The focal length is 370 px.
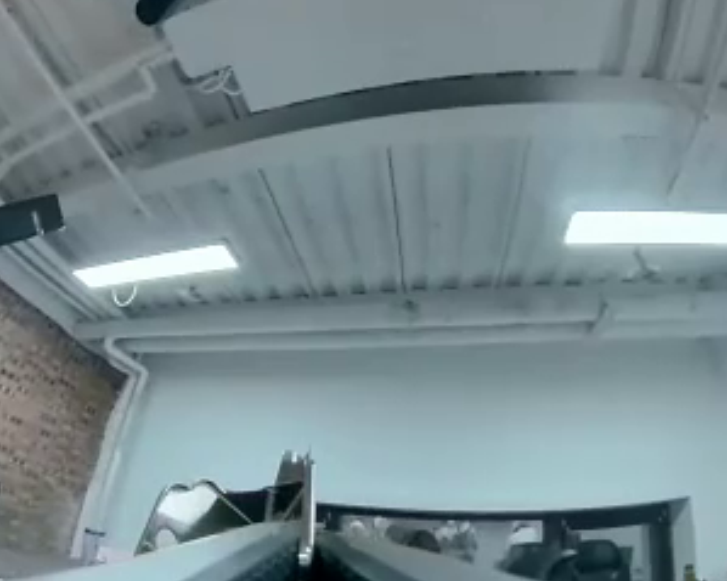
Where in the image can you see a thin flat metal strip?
(307, 526)

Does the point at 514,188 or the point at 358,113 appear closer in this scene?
the point at 358,113

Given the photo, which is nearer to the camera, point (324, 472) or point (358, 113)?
point (358, 113)

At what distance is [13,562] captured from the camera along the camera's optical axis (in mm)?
790

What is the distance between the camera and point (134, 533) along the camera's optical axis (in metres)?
2.13

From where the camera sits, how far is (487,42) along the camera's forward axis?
1.23 meters

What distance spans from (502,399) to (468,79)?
2.08 meters

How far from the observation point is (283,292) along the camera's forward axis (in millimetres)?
2974

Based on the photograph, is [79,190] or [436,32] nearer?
[436,32]

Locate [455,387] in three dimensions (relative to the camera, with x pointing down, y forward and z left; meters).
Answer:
(0.714, 2.673, -0.699)

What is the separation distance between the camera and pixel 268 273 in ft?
9.10

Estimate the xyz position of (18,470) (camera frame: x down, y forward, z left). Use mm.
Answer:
(1282, 1792, 2506)

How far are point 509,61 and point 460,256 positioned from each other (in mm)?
1424

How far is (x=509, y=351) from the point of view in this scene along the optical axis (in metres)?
2.77

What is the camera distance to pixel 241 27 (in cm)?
116.4

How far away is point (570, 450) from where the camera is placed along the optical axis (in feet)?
7.54

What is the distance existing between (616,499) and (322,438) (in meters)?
2.14

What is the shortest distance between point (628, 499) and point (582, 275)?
63.58 inches
